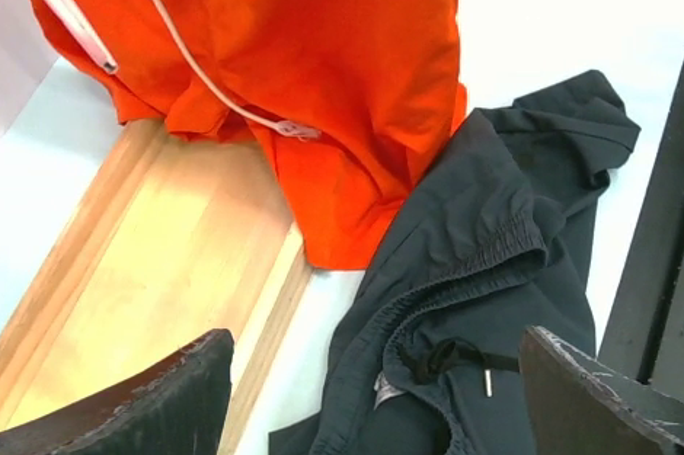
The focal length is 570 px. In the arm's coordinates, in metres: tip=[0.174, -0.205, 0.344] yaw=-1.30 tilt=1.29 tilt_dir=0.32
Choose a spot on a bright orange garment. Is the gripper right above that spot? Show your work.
Bright orange garment: at (304, 51)
Spot straight below the gripper: (446, 448)
Offset right in the picture ≈ -0.091 m
Offset up in the picture ≈ 0.291 m
Picture right, in the arm's axes = (cos(yaw), sin(yaw)) = (cos(-1.30), sin(-1.30)) = (0.267, -0.964)
Picture up, in the arm's axes = (-sin(yaw), cos(yaw)) = (0.964, 0.267)
Move = offset right × picture right + offset up × picture up = -0.091 × (0.267, -0.964) + 0.291 × (0.964, 0.267) = (0.256, 0.165) m
Target = tip + move = (0.174, -0.205) + (0.256, 0.165) = (0.430, -0.040) m
Distance to move = √(0.256² + 0.165²) = 0.305 m
Lined up (within 0.02 m)? 0.305 ≥ 0.02, so no
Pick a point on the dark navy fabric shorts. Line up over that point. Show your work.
Dark navy fabric shorts: at (494, 298)
Spot straight below the gripper: (446, 448)
Offset right in the picture ≈ 0.041 m
Offset up in the picture ≈ 0.121 m
Picture right, in the arm's axes = (cos(yaw), sin(yaw)) = (cos(-1.30), sin(-1.30)) = (0.267, -0.964)
Picture up, in the arm's axes = (-sin(yaw), cos(yaw)) = (0.964, 0.267)
Move = offset right × picture right + offset up × picture up = 0.041 × (0.267, -0.964) + 0.121 × (0.964, 0.267) = (0.128, -0.007) m
Target = tip + move = (0.174, -0.205) + (0.128, -0.007) = (0.302, -0.212) m
Distance to move = √(0.128² + (-0.007)²) = 0.128 m
Lined up to begin with (within 0.02 m)? 0.128 ≥ 0.02, so no
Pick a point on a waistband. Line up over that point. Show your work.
Waistband: at (494, 252)
Spot straight below the gripper: (446, 448)
Offset right in the picture ≈ 0.042 m
Offset up in the picture ≈ 0.144 m
Picture right, in the arm's axes = (cos(yaw), sin(yaw)) = (cos(-1.30), sin(-1.30)) = (0.267, -0.964)
Picture up, in the arm's axes = (-sin(yaw), cos(yaw)) = (0.964, 0.267)
Move = offset right × picture right + offset up × picture up = 0.042 × (0.267, -0.964) + 0.144 × (0.964, 0.267) = (0.150, -0.002) m
Target = tip + move = (0.174, -0.205) + (0.150, -0.002) = (0.324, -0.207) m
Distance to move = √(0.150² + (-0.002)²) = 0.150 m
Lined up to begin with (within 0.02 m)? 0.150 ≥ 0.02, so no
